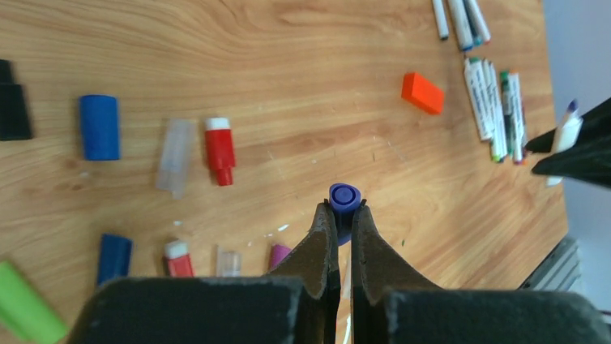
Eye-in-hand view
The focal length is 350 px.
the blue cap at (99, 112) maximum length: 31 millimeters
the orange-red block at (420, 93) depth estimate: 336 millimeters
the white pen at (569, 128) to the orange-red block at (420, 93) straight line: 137 millimeters
width of the orange-red block at (420, 93) in scene: 28 millimeters
the white pen at (569, 128)/the blue cap at (99, 112) farther from lens: the white pen
